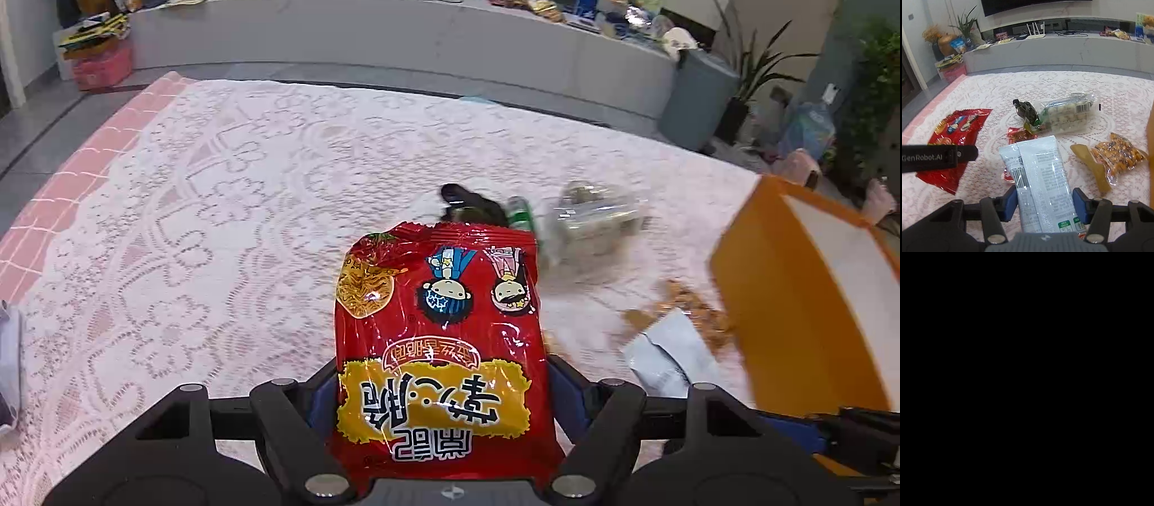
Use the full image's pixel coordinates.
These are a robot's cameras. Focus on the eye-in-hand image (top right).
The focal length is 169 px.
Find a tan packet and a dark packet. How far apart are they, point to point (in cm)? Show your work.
Tan packet: pixel (1094, 163), depth: about 23.8 cm
Dark packet: pixel (1026, 110), depth: about 31.2 cm
Gap across the image: about 14.3 cm
Depth gap = 31.2 - 23.8 = 7.4 cm
Distance = sqrt(gap across the image^2 + depth gap^2) = sqrt(14.3^2 + 7.4^2) = 16.1 cm
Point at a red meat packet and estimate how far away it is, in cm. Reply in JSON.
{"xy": [1019, 135], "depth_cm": 31.7}
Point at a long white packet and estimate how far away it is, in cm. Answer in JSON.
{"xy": [1040, 170], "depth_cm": 14.6}
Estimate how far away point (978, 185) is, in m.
0.262
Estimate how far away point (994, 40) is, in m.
1.723
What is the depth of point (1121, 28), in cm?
129.5
